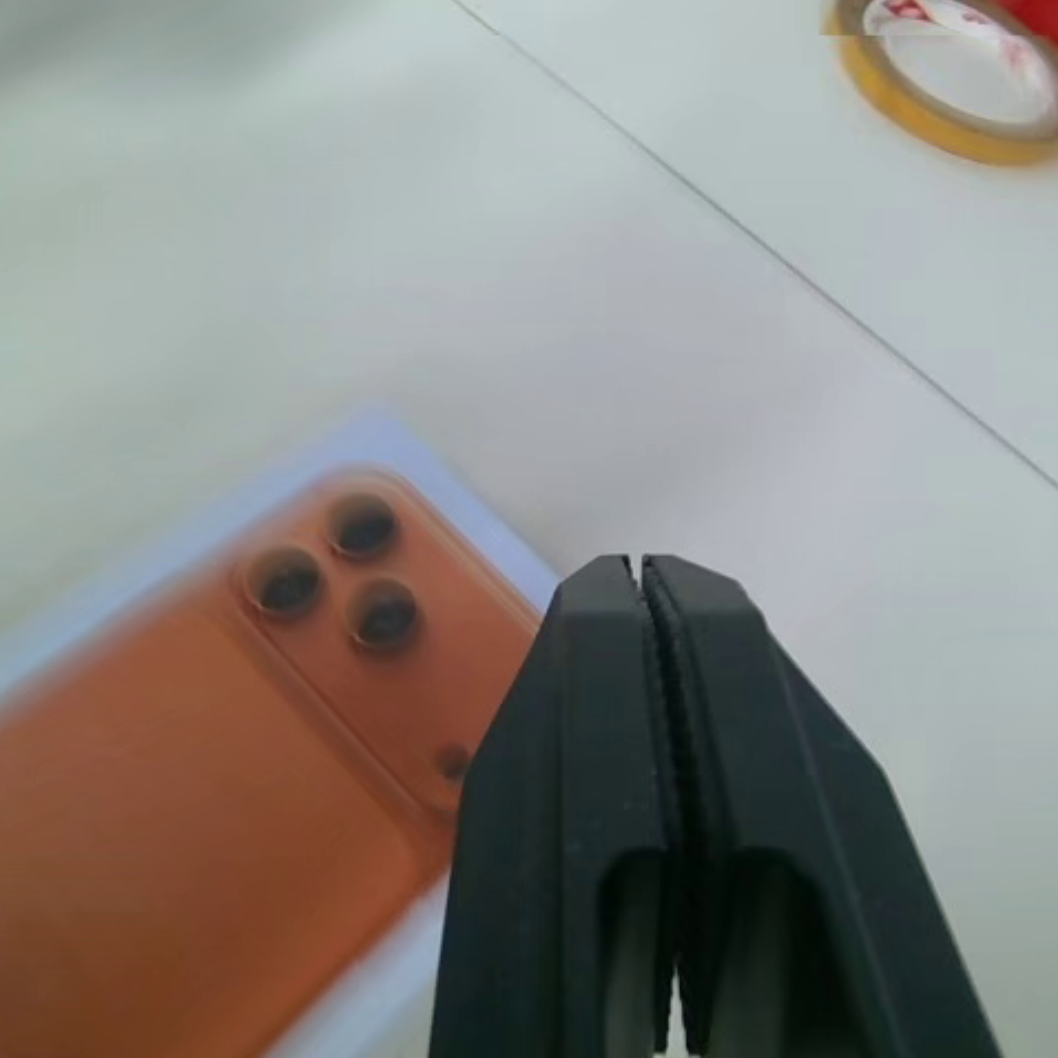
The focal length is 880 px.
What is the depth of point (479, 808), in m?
0.065
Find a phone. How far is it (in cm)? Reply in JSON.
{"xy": [366, 660], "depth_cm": 19.4}
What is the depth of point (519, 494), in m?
0.225
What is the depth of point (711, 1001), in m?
0.065
